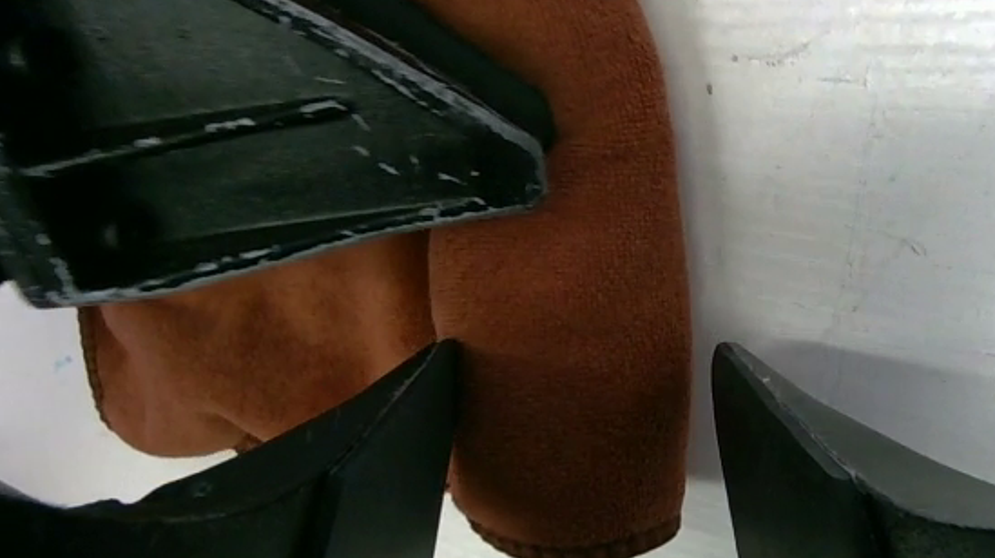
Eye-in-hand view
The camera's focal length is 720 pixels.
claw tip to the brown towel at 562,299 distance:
1.7 centimetres
